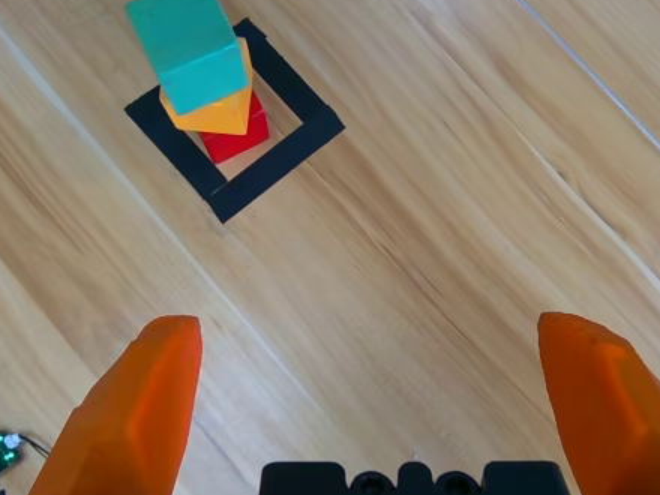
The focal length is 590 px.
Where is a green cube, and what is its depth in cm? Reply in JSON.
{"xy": [179, 20], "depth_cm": 26.4}
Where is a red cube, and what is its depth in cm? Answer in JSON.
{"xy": [222, 147], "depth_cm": 36.9}
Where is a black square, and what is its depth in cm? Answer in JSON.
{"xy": [225, 195], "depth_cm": 37.6}
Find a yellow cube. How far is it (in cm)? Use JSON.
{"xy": [225, 116], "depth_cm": 31.6}
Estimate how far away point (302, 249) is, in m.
0.373
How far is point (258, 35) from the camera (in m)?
0.392
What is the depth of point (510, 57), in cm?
39.7
